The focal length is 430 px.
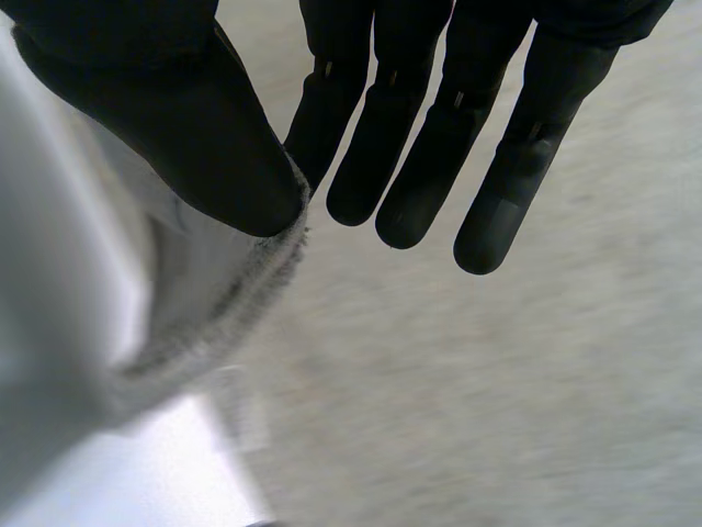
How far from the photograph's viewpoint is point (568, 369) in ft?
1.926

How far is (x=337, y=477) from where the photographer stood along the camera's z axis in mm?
603

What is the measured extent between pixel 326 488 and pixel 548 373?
1.139 ft

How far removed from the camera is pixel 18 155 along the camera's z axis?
0.475 metres

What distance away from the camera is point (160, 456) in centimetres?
44.7

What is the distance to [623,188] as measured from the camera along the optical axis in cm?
58.5

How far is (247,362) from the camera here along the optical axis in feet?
2.004

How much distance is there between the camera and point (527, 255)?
1.939 ft

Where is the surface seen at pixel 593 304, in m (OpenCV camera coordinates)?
(0.337, 0.061, 0.586)

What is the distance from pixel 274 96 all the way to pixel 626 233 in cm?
52.3

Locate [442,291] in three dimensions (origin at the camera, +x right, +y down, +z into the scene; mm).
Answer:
(131, 43, 597)

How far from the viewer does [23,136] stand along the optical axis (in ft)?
1.660

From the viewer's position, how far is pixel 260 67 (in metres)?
0.613

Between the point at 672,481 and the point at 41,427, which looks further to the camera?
the point at 672,481

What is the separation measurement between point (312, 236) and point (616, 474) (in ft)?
1.737

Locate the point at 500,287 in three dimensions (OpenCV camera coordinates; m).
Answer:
(0.211, 0.037, 0.593)

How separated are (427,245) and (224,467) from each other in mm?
396

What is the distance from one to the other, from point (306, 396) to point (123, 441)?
0.253m

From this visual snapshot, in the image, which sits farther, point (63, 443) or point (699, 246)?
point (699, 246)

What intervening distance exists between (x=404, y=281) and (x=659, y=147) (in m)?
0.392
